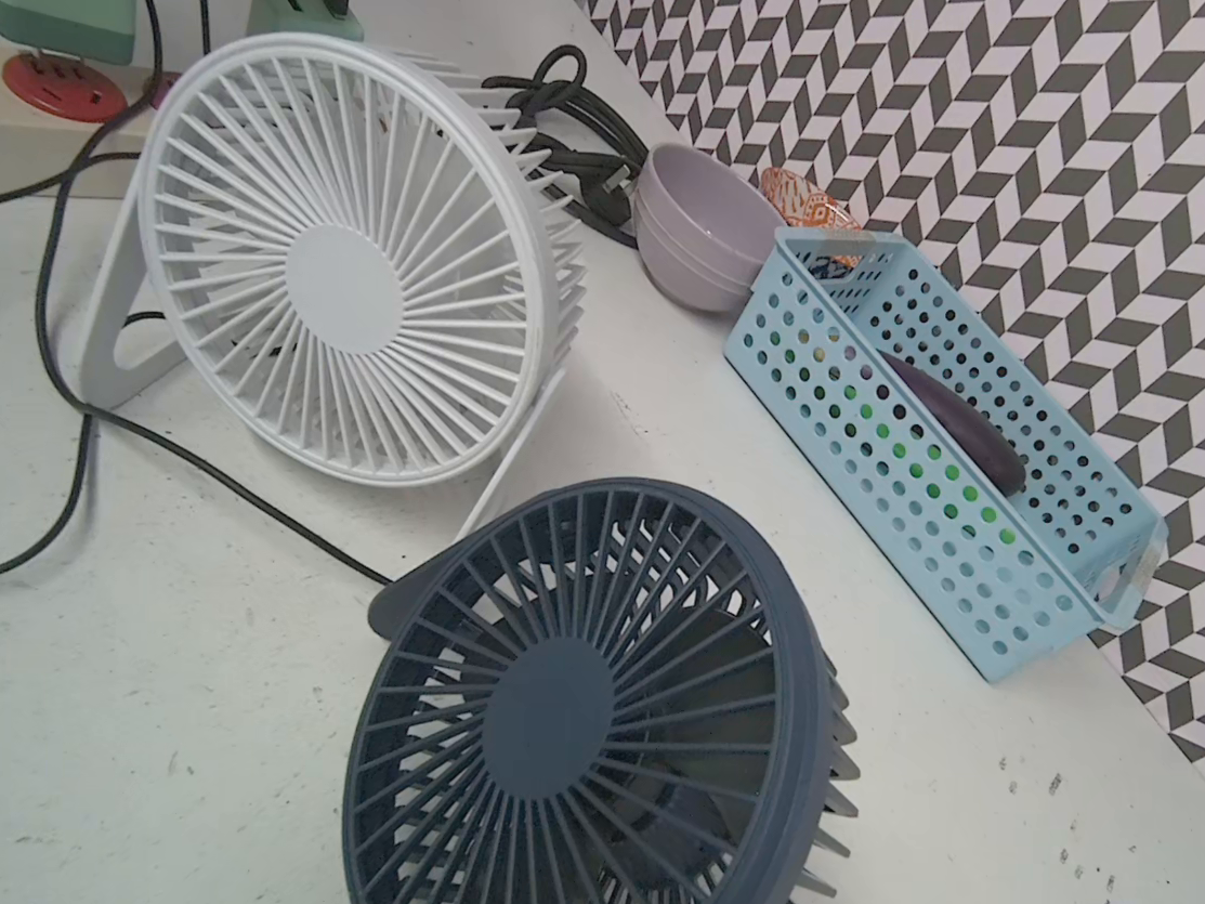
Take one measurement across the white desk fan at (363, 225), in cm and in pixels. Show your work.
True size: about 12.9 cm
Edge pixels: (284, 452), (423, 57)
Size in pixels = sqrt((423 - 284)^2 + (452 - 57)^2) = 419 px
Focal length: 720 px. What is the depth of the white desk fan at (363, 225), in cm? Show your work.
Distance from the camera = focal length * true size / size in pixels = 720 * 12.9 / 419 = 22.2 cm
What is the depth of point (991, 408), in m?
0.551
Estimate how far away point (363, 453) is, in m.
0.262
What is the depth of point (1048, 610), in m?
0.394
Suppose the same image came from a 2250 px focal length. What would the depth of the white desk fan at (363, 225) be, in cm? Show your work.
Distance from the camera = focal length * true size / size in pixels = 2250 * 12.9 / 419 = 69.3 cm
